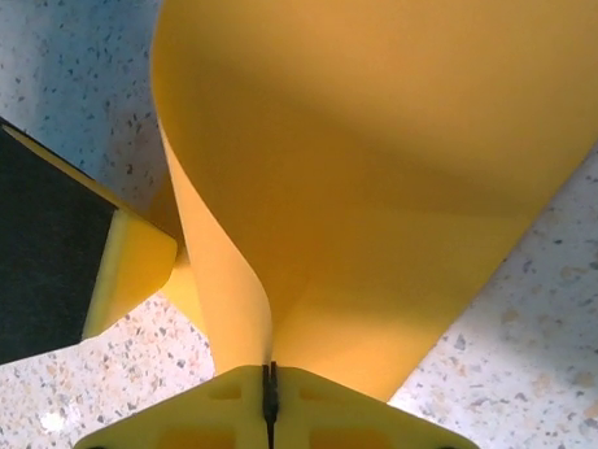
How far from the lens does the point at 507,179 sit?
0.12 meters

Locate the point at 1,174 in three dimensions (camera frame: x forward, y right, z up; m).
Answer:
(0.108, -0.066, 0.011)

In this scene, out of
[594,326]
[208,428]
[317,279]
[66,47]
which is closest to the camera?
[208,428]

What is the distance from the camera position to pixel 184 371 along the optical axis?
6.69 inches

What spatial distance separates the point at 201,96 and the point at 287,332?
0.08 m

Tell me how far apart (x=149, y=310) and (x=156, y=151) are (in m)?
0.06

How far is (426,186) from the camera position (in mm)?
129

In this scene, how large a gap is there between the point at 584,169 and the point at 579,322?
0.114 ft

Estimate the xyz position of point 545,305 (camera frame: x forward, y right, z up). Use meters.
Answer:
(0.123, 0.057, -0.019)

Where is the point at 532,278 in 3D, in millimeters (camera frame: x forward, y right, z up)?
(124, 55, -13)

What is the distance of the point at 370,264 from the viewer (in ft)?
0.45

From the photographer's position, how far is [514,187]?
122mm

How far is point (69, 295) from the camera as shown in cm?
12.3

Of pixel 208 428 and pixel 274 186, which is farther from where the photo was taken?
pixel 274 186

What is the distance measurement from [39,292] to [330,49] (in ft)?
0.32

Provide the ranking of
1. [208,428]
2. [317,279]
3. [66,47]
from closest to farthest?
1. [208,428]
2. [317,279]
3. [66,47]

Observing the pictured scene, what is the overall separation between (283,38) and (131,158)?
0.225 feet

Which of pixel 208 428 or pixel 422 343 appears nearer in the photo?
pixel 208 428

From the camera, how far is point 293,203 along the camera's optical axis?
145 mm

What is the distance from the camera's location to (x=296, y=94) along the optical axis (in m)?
0.14

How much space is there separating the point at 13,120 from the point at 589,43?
0.655 ft

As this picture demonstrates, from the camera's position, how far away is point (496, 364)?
0.422 feet
